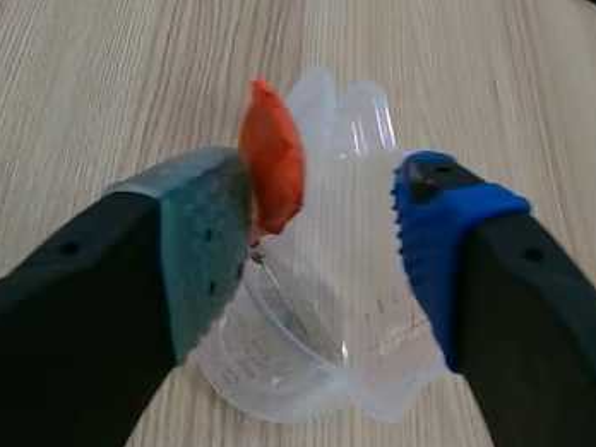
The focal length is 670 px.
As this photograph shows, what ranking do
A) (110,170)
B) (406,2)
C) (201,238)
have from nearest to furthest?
(201,238) < (110,170) < (406,2)

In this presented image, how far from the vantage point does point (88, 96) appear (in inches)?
12.04

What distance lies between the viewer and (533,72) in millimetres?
455

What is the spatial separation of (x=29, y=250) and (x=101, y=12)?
5.10 inches

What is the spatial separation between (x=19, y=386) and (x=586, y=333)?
0.061 meters

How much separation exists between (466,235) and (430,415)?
0.730 feet

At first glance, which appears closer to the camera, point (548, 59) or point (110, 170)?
point (110, 170)

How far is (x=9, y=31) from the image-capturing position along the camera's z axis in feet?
1.002

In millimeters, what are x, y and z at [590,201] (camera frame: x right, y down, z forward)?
(188, -14, 414)

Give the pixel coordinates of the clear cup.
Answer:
(326, 343)

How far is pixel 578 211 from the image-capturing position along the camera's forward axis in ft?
1.322

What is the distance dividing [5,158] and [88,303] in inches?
8.44

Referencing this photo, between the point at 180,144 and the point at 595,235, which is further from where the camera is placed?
the point at 595,235

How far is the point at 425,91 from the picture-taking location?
0.400 m

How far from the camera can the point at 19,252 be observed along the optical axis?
0.866 feet

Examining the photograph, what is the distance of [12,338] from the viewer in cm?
7.5

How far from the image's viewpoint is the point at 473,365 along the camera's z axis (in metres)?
0.098

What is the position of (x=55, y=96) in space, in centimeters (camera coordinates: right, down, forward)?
(-10.4, -5.5, 29.9)
